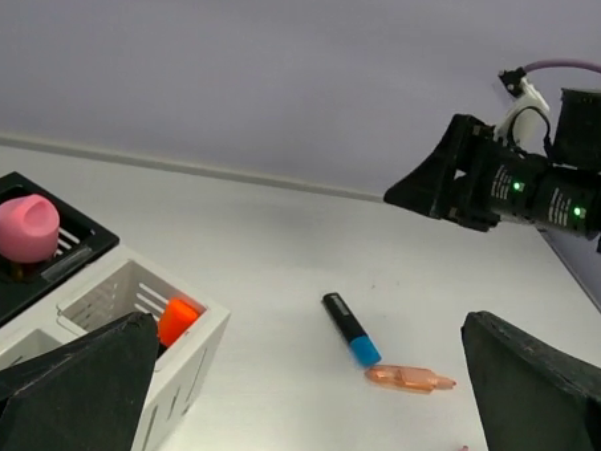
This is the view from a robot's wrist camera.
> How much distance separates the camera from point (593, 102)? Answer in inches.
15.7 in.
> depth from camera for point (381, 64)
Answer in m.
0.741 m.
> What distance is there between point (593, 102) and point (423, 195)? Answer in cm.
16.6 cm.
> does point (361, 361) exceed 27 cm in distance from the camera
Yes.
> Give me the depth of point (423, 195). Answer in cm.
50.6 cm.
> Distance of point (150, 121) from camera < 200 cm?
Yes.
